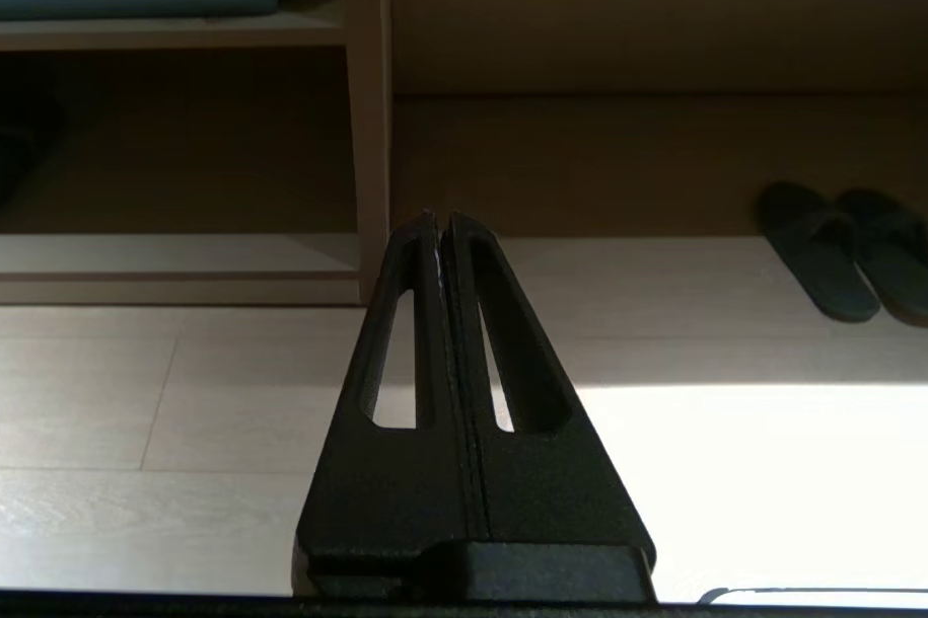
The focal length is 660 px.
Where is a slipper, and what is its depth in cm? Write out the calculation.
Position in the image: (810, 231)
Opposite edges: (775, 182), (873, 315)
Size in pixels = sqrt((873 - 775)**2 + (315 - 182)**2) = 165 px
True size ~ 25.8 cm
Depth = focal length * true size / size in pixels = 660 * 25.8 / 165 = 103.2 cm
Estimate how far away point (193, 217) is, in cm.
98.2
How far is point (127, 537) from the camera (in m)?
0.74
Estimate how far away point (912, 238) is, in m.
0.96
